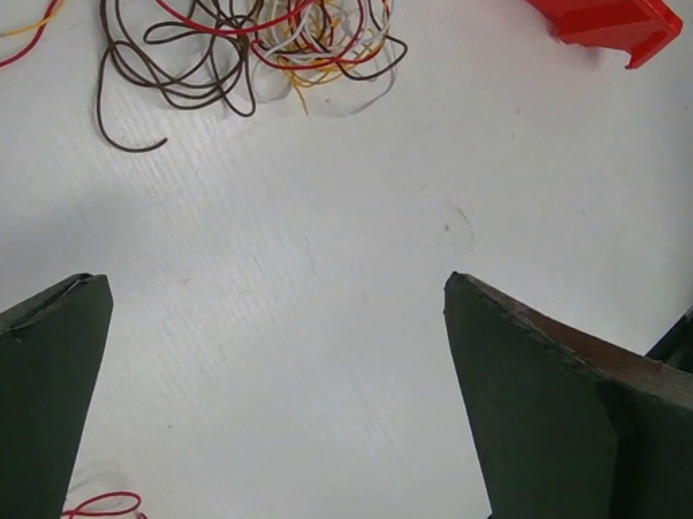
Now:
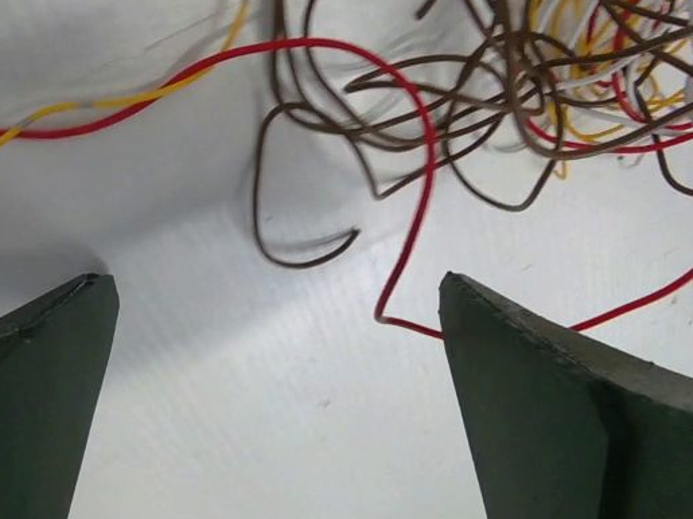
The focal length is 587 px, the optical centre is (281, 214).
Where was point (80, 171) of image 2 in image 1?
out of view
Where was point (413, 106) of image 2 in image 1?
[191, 56]
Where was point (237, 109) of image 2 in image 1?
[83, 50]
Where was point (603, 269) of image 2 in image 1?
[370, 187]
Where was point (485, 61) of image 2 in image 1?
[229, 30]
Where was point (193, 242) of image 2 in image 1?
[63, 130]
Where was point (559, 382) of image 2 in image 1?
on the gripper
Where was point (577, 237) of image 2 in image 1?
[338, 158]
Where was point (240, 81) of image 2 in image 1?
[83, 34]
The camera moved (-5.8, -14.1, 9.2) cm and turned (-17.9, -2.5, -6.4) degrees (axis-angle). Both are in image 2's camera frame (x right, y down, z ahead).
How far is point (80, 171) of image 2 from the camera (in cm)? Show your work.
Match in image 1: out of view, so can't triangulate
Depth ≈ 14.0 cm
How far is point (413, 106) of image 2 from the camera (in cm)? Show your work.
Match in image 1: (191, 56)
Lens distortion: small
With the camera's turn undone = (191, 56) rotated by (17.9, 2.5, 6.4) degrees = (238, -174)
Shift in y = -174 − 106 = -280 px
Pixels from centre = -174 − 214 = -388 px
Depth = (focal length × move down − pixels from centre × move ahead) ÷ shift = (587 × (-14.1) − (-388) × 9.2) ÷ (-280) = (-8276.7 − (-3569.6)) ÷ (-280) = -4707.1 ÷ (-280) = 16.8 cm
